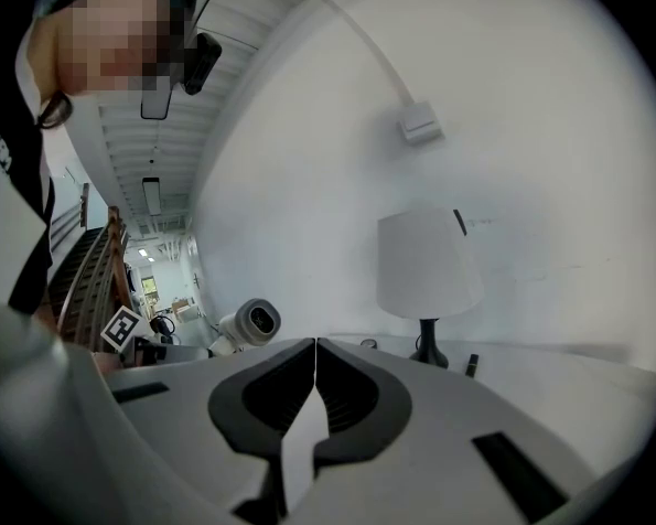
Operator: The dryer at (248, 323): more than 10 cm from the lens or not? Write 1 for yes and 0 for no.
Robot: 1
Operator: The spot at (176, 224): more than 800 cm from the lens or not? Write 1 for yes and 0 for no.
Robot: 0
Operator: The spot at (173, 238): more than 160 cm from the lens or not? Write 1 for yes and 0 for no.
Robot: 1
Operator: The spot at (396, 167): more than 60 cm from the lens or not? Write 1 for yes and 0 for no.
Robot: 0
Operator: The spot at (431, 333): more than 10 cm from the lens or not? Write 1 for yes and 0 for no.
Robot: 1
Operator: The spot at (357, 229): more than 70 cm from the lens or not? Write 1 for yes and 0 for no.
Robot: 0
